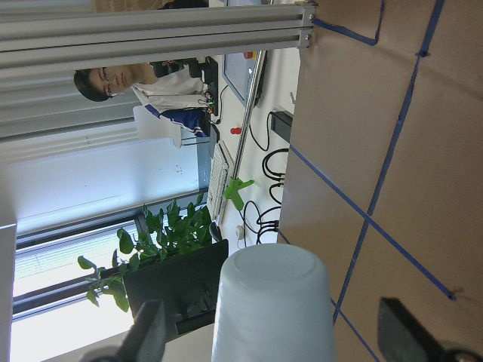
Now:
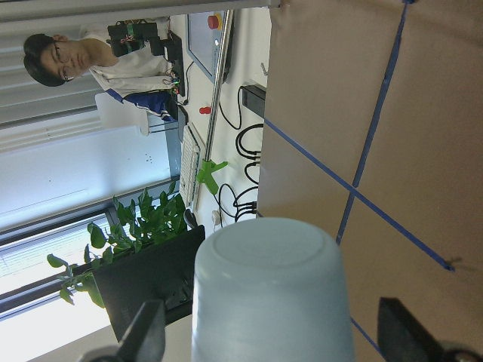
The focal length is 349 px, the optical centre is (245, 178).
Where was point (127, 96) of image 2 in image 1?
[164, 112]
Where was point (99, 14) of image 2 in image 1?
[151, 55]
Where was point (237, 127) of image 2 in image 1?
[265, 148]
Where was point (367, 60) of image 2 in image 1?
[384, 102]
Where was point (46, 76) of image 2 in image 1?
[92, 92]
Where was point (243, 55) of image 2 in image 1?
[274, 83]
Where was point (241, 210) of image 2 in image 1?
[264, 228]
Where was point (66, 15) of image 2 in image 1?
[123, 55]
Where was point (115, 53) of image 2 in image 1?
[156, 73]
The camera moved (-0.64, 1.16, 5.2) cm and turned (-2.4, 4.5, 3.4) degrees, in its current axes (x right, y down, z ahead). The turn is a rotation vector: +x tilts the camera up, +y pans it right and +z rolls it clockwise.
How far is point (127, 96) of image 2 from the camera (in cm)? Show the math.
In image 1: (164, 112)
Lens distortion: small
Corrected for the turn = (164, 112) rotated by (2.4, -4.5, -3.4) degrees = (129, 101)
Disparity in y = 101 - 96 = 5 px, too small to triangulate
Depth ≈ 158.3 cm
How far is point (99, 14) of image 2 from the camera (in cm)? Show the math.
In image 1: (151, 55)
Lens distortion: small
Corrected for the turn = (151, 55) rotated by (2.4, -4.5, -3.4) degrees = (111, 42)
Disparity in y = 42 - 14 = 28 px
Pixels from centre = 42 - 178 = -136 px
Depth = (focal length · move down - pixels from centre · move ahead) / disparity = (349 · 1.16 - (-136) · 5.2) / 28 = (404.84 - (-707.2)) / 28 = 1112.04 / 28 = 39.7 cm
